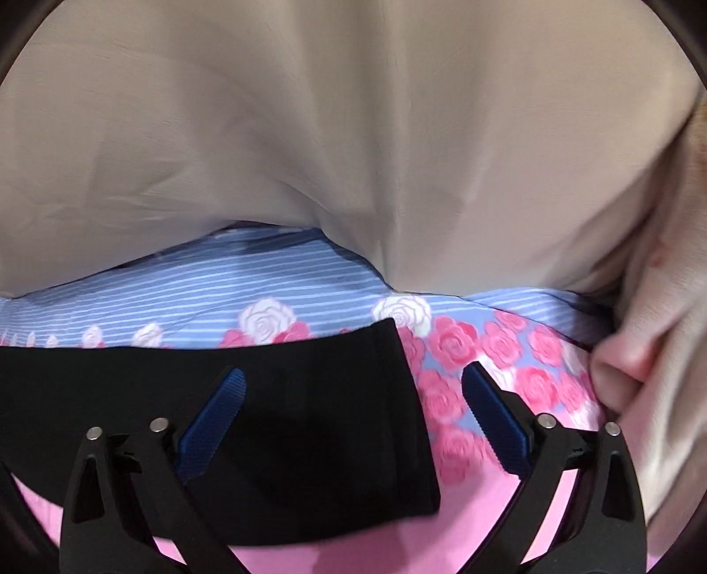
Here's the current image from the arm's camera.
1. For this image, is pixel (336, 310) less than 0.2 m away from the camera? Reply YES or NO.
YES
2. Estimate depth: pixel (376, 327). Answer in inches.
5.9
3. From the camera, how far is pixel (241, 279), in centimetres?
16.4
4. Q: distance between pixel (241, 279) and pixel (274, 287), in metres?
0.024
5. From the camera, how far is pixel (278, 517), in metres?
0.090
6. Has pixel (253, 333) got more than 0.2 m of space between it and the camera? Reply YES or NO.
NO
